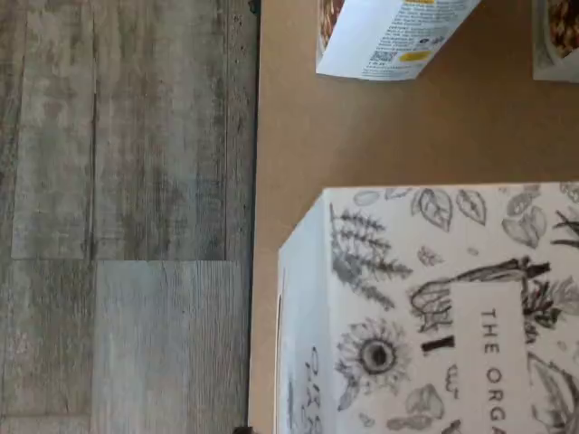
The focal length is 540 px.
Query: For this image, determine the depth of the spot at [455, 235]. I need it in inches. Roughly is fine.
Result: About 5 in
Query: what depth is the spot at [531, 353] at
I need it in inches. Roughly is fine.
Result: About 4 in
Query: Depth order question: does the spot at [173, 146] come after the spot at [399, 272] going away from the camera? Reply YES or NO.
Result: YES
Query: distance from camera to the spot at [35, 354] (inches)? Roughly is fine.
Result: About 14 in
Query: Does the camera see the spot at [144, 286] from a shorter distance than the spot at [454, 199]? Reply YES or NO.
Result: NO
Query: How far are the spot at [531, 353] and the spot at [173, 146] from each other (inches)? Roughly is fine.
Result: About 12 in
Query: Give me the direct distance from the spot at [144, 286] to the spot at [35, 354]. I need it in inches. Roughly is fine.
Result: About 3 in
